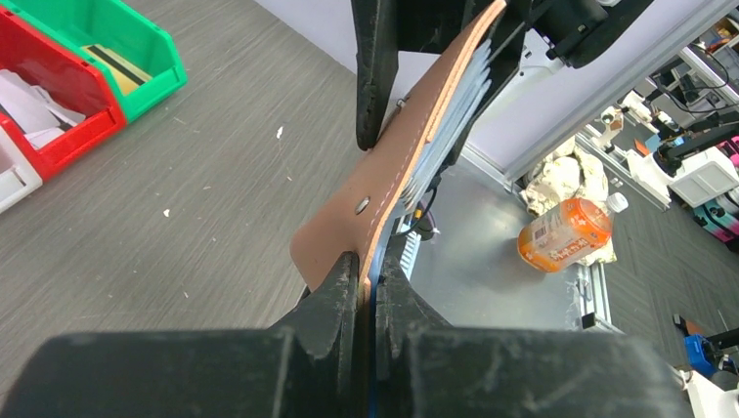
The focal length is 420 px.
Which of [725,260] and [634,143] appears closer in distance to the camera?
[634,143]

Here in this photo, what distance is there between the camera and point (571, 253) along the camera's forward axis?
0.76 meters

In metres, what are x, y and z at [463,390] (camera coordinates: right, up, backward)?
(0.007, -0.013, -0.031)

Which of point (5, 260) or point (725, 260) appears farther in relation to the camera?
point (725, 260)

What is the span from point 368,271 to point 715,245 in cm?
534.5

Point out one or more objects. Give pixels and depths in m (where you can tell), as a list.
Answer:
- cards (456, 107)
- orange bottle (563, 235): 0.747 m
- card holder (388, 166): 0.140 m

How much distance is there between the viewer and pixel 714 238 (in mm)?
4275

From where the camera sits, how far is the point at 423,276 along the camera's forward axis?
661 millimetres

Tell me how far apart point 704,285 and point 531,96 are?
3716 mm

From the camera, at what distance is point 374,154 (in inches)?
6.52

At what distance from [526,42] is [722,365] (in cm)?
326.0

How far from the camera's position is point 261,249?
54.2 centimetres

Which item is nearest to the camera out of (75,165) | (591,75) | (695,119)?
(75,165)

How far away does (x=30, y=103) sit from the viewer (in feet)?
1.56

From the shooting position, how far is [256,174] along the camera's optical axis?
1.982 ft

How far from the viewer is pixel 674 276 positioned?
3.27 meters

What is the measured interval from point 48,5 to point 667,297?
12.028 ft

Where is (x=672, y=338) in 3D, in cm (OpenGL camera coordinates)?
(196.6, -84.2, -270.9)
